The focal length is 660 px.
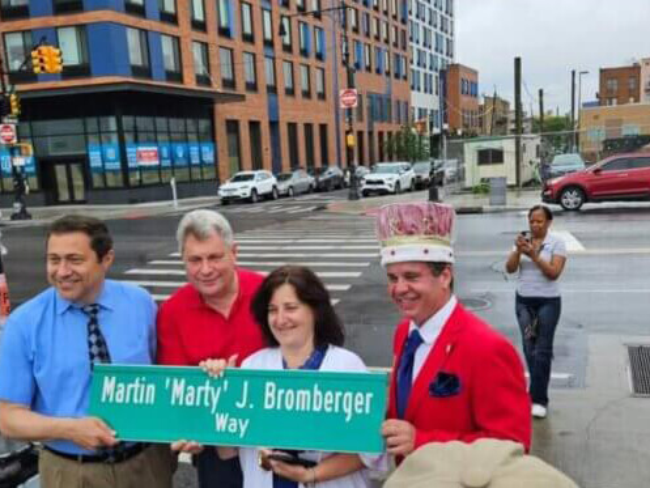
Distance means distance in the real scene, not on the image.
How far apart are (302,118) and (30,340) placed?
160 ft

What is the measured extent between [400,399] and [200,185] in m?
36.3

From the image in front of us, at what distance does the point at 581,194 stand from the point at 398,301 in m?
20.5

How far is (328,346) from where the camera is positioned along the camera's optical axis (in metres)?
2.59

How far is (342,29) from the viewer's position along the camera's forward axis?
179 feet

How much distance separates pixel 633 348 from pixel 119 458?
20.9 feet

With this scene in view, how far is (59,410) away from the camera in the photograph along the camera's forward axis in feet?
8.72

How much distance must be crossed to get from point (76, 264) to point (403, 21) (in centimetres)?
6542

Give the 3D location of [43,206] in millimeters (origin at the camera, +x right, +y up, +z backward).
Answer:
(-14580, 1973, -33311)

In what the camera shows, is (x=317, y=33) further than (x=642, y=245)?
Yes

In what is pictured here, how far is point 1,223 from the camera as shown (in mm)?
26725

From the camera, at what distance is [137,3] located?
3236cm

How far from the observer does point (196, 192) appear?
37.2 meters

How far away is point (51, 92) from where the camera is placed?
30.4m

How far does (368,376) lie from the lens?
2325 mm

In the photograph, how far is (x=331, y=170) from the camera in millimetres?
42034

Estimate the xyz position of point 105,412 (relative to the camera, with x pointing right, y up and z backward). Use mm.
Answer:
(-882, -679, -2601)

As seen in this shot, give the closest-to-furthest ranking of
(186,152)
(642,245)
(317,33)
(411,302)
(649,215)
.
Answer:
1. (411,302)
2. (642,245)
3. (649,215)
4. (186,152)
5. (317,33)

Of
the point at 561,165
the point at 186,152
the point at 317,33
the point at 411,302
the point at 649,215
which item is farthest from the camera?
the point at 317,33

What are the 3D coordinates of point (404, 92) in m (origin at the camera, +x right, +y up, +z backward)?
(8.29, 15.92, -70.78)

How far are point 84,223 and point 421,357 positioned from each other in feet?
5.00

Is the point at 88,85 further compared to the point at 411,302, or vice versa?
the point at 88,85

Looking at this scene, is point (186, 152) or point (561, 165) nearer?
point (561, 165)
